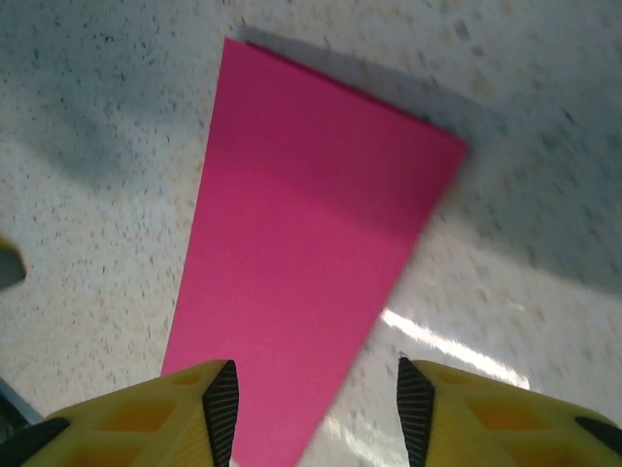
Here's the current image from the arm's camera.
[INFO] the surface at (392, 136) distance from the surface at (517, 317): 70 millimetres
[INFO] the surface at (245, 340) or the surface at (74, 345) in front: the surface at (245, 340)
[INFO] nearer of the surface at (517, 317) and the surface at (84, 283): the surface at (517, 317)
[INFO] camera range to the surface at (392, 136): 122 millimetres
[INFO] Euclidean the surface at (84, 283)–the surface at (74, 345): 60 millimetres
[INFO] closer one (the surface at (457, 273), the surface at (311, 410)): the surface at (457, 273)
